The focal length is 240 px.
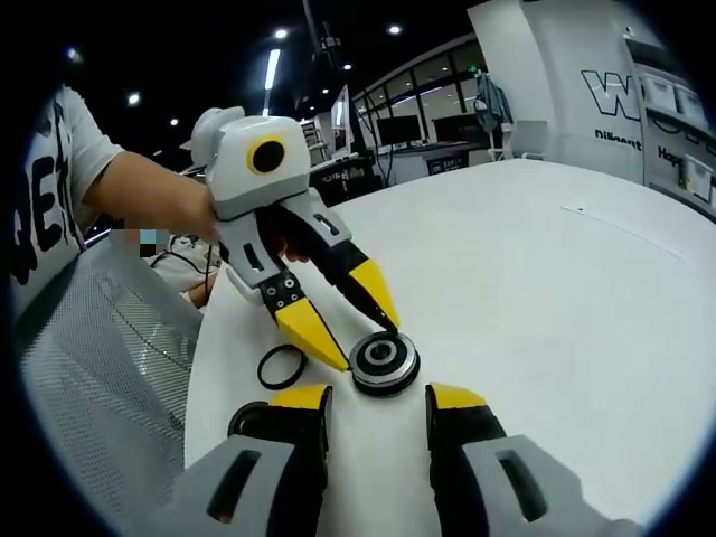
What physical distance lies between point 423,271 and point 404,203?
0.909 ft

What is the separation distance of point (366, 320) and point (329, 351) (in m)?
0.077

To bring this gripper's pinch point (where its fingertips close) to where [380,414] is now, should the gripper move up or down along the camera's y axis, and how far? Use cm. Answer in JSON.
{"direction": "down", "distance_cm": 1.9}

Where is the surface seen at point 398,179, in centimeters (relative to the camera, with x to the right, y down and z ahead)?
(28.7, -88.8, 207.6)

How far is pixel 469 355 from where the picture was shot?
5.47 inches

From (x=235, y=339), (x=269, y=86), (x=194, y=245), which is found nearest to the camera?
(x=235, y=339)

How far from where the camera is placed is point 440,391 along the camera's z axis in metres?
0.088

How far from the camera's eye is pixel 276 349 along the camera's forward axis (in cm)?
18.7

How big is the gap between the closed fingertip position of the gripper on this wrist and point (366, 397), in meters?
0.017

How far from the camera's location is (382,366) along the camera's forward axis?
0.130 m

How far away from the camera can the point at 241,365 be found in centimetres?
17.8

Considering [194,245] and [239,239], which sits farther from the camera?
[194,245]

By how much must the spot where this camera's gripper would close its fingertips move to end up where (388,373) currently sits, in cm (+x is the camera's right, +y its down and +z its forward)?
(0.8, -0.6, 0.1)

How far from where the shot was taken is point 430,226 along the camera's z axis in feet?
1.112

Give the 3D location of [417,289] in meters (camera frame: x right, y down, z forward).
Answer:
(0.046, 0.013, 0.217)

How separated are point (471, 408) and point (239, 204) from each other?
172mm

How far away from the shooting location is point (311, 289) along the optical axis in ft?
0.869

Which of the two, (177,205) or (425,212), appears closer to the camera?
(177,205)

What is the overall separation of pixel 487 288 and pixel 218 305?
33.5 cm

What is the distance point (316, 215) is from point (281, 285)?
0.214 feet

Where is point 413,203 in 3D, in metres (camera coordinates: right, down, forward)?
(0.093, -0.147, 0.466)

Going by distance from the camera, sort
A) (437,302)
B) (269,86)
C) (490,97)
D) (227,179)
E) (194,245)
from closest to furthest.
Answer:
(227,179)
(437,302)
(194,245)
(490,97)
(269,86)

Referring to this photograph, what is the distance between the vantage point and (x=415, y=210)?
41.5cm

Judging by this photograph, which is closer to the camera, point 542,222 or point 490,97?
point 542,222

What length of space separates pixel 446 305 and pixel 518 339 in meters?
0.067

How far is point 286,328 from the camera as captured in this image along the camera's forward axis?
4.91 inches

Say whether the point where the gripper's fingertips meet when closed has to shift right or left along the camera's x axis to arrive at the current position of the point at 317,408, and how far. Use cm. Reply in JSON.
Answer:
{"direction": "left", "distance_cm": 2.4}
